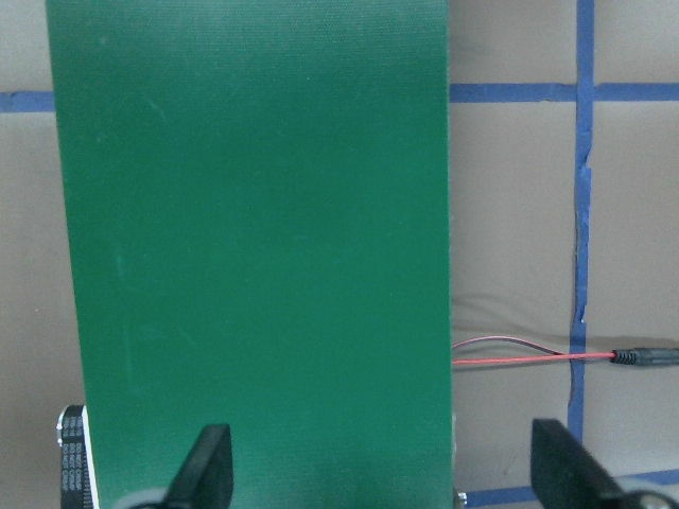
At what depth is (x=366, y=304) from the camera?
0.659 feet

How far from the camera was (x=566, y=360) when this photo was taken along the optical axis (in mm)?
291

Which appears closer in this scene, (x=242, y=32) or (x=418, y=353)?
(x=242, y=32)

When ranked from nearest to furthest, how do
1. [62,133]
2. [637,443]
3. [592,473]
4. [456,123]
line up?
[592,473], [62,133], [456,123], [637,443]

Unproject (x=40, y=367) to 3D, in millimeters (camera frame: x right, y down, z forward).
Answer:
(-162, 61, 265)

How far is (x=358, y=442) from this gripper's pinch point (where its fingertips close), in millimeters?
54

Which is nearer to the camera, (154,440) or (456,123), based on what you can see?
(154,440)

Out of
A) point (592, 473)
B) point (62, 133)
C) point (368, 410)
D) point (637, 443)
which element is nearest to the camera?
point (592, 473)

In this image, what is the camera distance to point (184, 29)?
18.2cm

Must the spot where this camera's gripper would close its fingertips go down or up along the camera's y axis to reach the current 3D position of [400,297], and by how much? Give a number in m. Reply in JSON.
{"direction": "up", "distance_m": 0.040}

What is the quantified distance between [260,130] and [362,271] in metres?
0.068

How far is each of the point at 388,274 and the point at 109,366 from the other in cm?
11.6

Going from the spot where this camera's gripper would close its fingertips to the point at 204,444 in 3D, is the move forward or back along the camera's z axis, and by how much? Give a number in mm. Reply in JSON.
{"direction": "back", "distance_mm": 28}

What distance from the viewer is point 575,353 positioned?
0.934 ft

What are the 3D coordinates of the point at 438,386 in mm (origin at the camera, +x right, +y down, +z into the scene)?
(41, 55, 207)

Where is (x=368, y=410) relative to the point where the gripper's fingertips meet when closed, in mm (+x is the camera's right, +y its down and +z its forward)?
(0, 8, 47)

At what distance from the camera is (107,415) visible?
19.6 centimetres

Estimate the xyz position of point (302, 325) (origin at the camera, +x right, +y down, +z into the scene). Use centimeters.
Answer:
(-1.6, 2.9, 20.0)

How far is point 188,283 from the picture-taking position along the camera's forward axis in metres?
0.193

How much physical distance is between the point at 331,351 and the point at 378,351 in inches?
0.76

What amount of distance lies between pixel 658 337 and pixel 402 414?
0.609 ft

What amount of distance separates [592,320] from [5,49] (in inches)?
13.71

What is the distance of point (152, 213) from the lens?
0.188 meters

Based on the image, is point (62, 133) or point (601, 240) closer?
point (62, 133)

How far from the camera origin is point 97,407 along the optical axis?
19.6cm

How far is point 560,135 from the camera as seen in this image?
274mm

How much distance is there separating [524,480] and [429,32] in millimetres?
260
